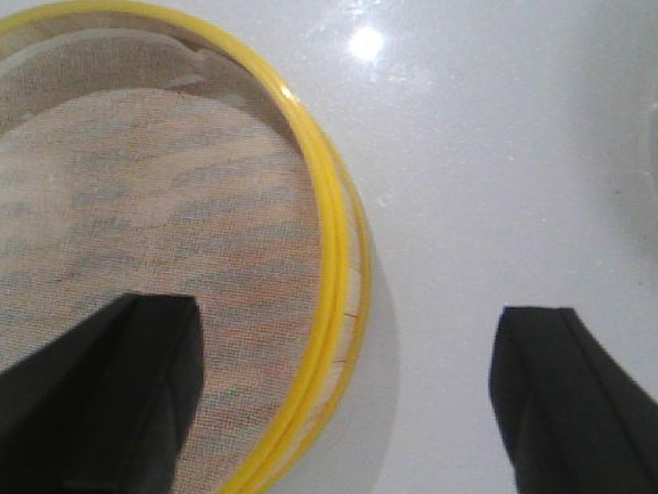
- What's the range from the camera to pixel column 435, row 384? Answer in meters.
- It's roughly 0.276 meters from the lens.
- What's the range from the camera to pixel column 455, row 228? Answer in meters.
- It's roughly 0.285 meters from the lens.
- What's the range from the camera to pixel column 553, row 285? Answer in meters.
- It's roughly 0.272 meters from the lens.
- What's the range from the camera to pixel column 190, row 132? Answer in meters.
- It's roughly 0.289 meters from the lens.
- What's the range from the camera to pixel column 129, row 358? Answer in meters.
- It's roughly 0.097 meters from the lens.
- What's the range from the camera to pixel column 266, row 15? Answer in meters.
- It's roughly 0.322 meters from the lens.
